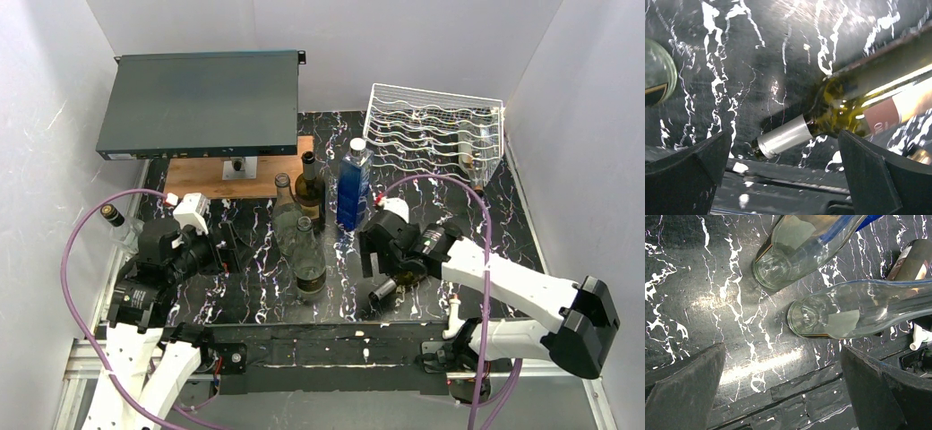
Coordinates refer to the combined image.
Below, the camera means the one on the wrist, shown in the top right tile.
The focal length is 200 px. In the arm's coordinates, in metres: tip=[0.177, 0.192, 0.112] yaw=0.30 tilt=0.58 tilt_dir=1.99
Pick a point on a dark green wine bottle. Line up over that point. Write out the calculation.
Dark green wine bottle: at (883, 85)
Where the gripper would land: (790, 101)
Gap right in the image ~ 0.088 m
Gap up in the image ~ 0.030 m
Image right, in the arm's axes = (cos(yaw), sin(yaw)) = (cos(0.30), sin(0.30)) = (0.955, 0.296)
Image up, in the arm's axes = (-sin(yaw), cos(yaw)) = (-0.296, 0.955)
Move = gap right * image right + gap up * image up = 0.088 * (0.955, 0.296) + 0.030 * (-0.296, 0.955) = (0.075, 0.055) m
Target = tip + move = (0.177, 0.192) + (0.075, 0.055) = (0.252, 0.247) m
Length of the move = sqrt(0.075**2 + 0.055**2) = 0.093 m
Lined up already (within 0.02 m)? 0.093 >= 0.02, so no
